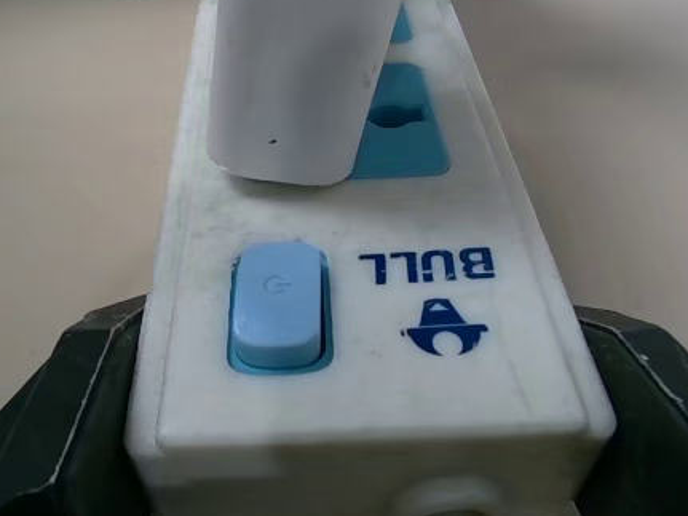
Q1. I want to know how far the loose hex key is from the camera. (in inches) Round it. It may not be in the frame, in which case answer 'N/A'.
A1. N/A

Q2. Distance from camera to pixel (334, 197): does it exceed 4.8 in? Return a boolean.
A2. False

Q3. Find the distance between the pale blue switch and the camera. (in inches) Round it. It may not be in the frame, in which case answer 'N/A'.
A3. ~3 in.

